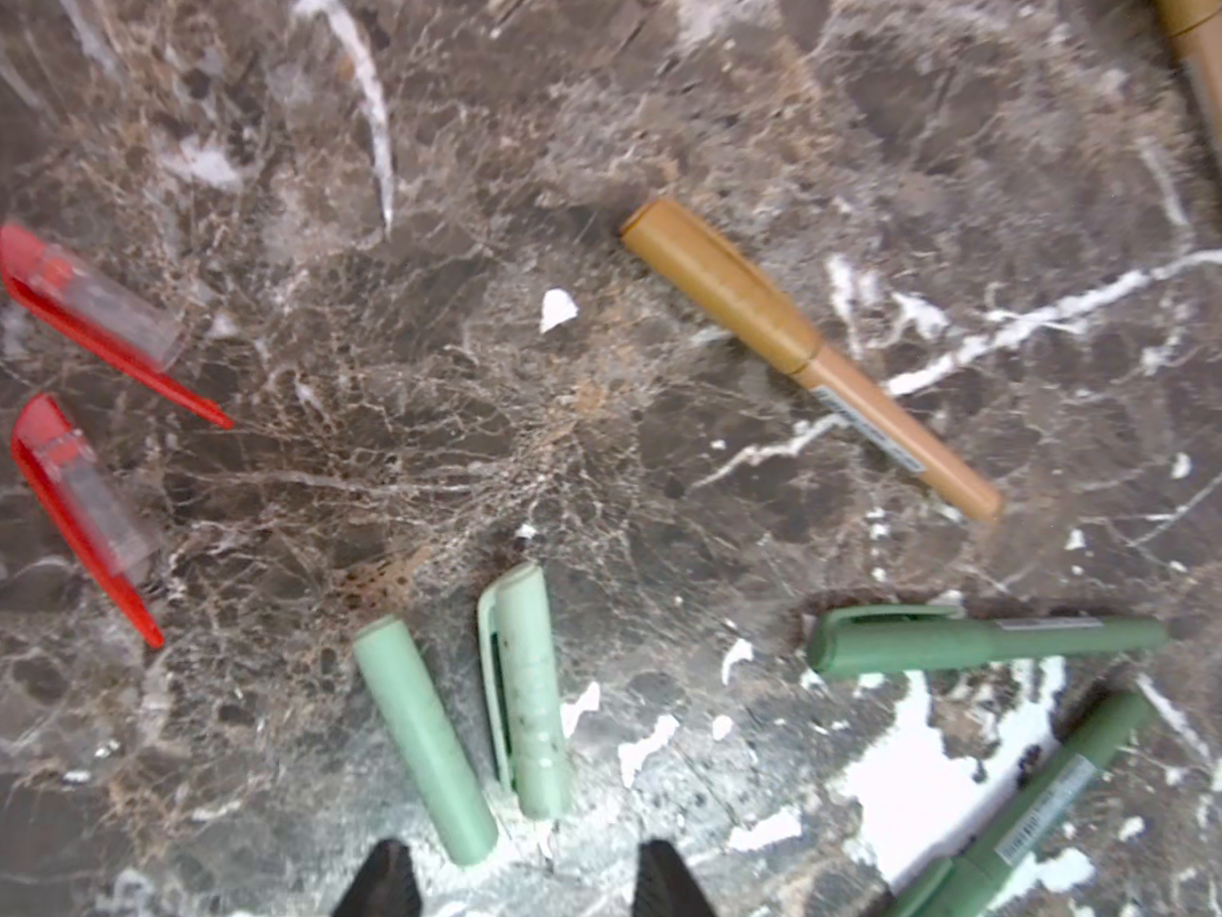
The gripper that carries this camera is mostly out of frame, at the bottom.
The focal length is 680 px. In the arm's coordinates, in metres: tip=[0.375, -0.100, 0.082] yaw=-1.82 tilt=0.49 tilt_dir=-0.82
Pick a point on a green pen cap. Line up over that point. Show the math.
Green pen cap: at (387, 654)
Where the gripper would land: (439, 723)
Error right in the image ≈ -0.011 m
Error up in the image ≈ 0.016 m
Image right, in the arm's axes = (cos(yaw), sin(yaw)) = (cos(-1.82), sin(-1.82)) = (-0.247, -0.969)
Image up, in the arm's axes = (-sin(yaw), cos(yaw)) = (0.969, -0.247)
Move = error right · image right + error up · image up = -0.011 · (-0.247, -0.969) + 0.016 · (0.969, -0.247) = (0.018, 0.007) m
New position = tip + move = (0.375, -0.100) + (0.018, 0.007) = (0.393, -0.093) m
Length of the move = √(0.018² + 0.007²) = 0.019 m
Lined up before the move (within 0.02 m)? 0.019 < 0.02, so yes
